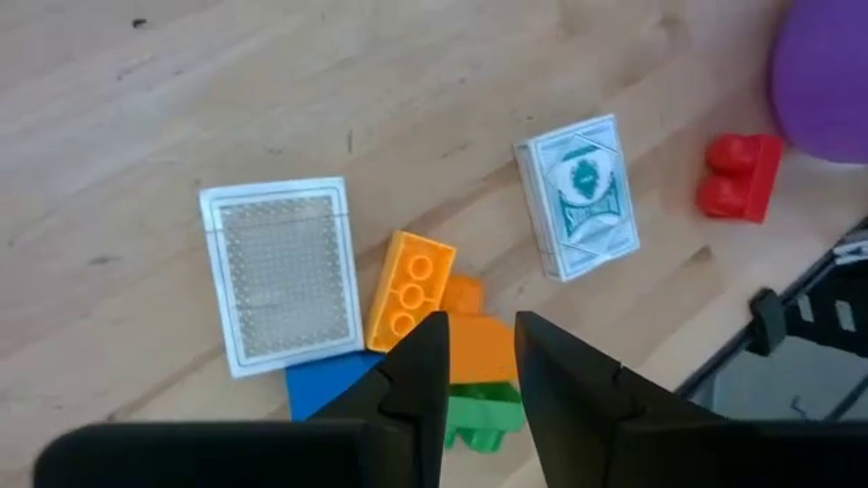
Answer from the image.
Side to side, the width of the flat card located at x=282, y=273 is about 0.06 m.
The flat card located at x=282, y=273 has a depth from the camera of 0.21 m.
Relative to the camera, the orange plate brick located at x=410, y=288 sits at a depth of 0.23 m.
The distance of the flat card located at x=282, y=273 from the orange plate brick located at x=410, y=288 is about 0.07 m.
